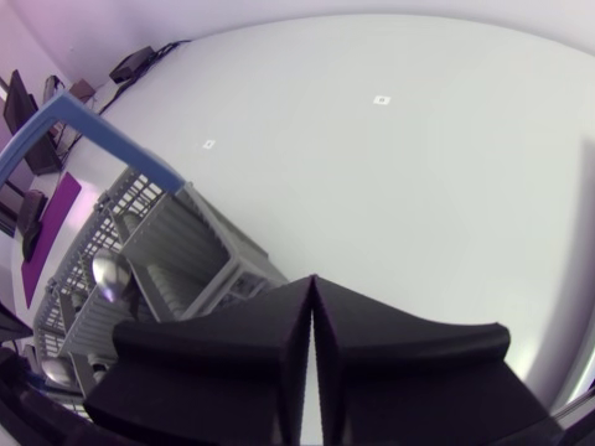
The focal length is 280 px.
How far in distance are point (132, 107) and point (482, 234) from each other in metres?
0.788

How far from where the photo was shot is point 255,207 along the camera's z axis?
28.3cm

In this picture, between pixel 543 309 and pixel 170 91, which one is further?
pixel 170 91

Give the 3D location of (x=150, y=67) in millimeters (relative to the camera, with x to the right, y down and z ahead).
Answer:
(-502, -508, 745)

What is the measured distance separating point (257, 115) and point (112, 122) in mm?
557

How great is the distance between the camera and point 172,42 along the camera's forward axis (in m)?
0.747

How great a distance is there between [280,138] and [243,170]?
0.057m

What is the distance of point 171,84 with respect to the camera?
55.7 centimetres

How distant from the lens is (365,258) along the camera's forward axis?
21.8 cm

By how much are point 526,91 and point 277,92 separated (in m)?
0.334

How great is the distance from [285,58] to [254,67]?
59 mm

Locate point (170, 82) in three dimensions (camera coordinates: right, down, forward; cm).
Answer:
(-31.3, -33.3, 57.0)

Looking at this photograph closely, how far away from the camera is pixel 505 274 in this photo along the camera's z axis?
167 mm

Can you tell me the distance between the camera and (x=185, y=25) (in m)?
0.663

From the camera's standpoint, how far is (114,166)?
1.554ft

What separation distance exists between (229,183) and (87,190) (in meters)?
0.426

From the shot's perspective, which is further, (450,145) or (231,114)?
(231,114)

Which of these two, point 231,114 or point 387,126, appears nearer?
point 387,126

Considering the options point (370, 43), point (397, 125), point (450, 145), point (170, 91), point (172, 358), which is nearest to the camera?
point (172, 358)

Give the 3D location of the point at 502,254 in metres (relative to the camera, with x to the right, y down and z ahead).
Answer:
(0.157, 0.027, 0.174)

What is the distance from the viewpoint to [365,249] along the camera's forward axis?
0.221m

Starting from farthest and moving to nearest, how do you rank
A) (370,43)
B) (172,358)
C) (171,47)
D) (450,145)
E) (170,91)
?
(171,47)
(170,91)
(370,43)
(450,145)
(172,358)

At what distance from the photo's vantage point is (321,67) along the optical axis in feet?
1.194
